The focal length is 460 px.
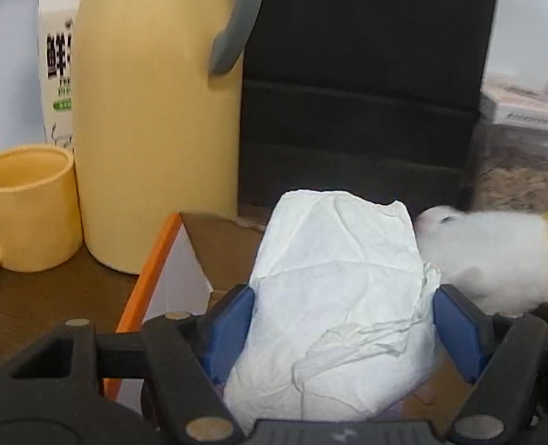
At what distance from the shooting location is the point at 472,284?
0.17m

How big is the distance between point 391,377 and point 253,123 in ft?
1.18

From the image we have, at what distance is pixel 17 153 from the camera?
0.38m

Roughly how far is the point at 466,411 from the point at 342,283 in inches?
3.34

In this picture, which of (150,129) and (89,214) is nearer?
(150,129)

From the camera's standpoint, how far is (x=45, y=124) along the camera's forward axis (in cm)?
40.0

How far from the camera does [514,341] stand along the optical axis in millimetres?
83

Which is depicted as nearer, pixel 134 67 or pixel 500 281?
pixel 500 281

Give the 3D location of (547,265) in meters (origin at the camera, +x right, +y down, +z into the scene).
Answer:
(0.113, 0.020, 0.168)

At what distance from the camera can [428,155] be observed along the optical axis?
44.0cm

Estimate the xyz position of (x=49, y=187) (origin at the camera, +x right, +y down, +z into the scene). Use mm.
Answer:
(-179, -23, 332)

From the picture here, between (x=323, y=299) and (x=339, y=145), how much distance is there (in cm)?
32.6

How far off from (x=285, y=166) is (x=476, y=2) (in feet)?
0.82

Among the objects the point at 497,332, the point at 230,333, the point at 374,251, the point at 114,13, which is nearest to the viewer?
the point at 497,332

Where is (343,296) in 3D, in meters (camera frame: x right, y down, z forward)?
(0.022, 0.024, 0.144)

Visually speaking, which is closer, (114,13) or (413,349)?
(413,349)

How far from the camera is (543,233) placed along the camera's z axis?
0.571 ft

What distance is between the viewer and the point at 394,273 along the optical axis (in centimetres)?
14.8

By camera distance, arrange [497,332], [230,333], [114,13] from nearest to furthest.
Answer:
1. [497,332]
2. [230,333]
3. [114,13]

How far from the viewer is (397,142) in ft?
1.44

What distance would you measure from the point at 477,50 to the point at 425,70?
0.06 metres

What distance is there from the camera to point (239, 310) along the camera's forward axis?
5.24 inches

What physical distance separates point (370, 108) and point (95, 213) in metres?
0.27
